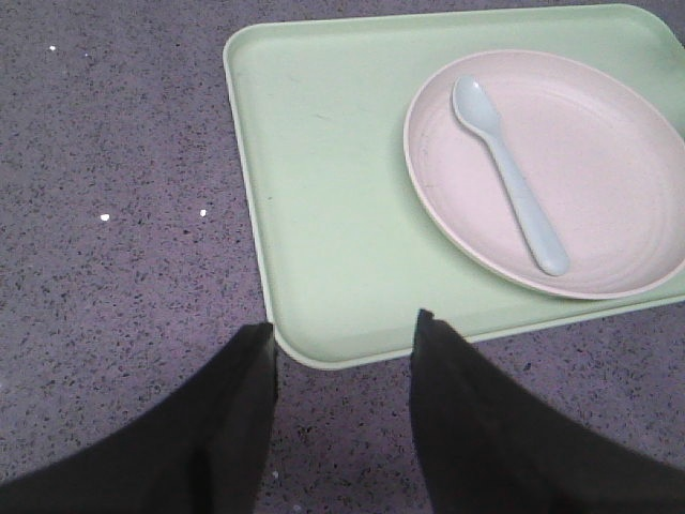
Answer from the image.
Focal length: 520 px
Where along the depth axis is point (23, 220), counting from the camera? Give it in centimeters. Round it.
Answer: That's 31 centimeters.
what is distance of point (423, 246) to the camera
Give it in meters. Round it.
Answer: Looks like 0.33 meters.
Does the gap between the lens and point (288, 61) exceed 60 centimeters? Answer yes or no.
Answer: No.
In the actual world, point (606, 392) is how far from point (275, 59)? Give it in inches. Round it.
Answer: approx 12 inches
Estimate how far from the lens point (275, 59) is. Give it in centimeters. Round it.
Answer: Maybe 40 centimeters.
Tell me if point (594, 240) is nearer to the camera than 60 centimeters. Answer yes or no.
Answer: Yes.
